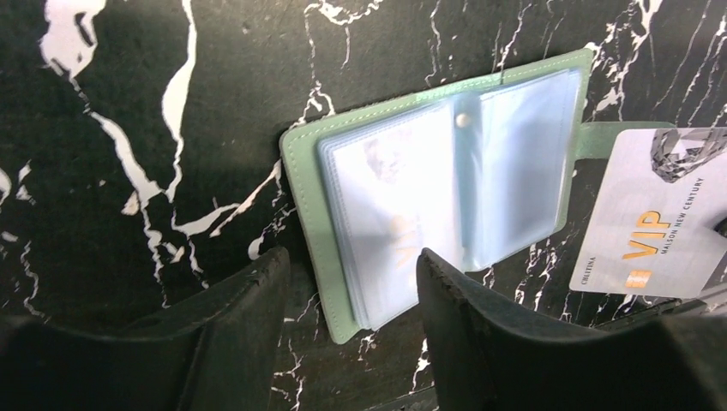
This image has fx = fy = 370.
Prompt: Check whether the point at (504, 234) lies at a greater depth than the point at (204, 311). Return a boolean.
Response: True

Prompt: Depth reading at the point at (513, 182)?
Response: 0.184 m

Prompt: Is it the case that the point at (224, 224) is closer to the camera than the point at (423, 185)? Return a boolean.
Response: True

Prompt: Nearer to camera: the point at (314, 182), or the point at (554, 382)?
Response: The point at (554, 382)

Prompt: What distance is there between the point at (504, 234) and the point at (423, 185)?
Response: 0.067 m

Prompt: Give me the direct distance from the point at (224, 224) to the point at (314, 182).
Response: 0.036 m

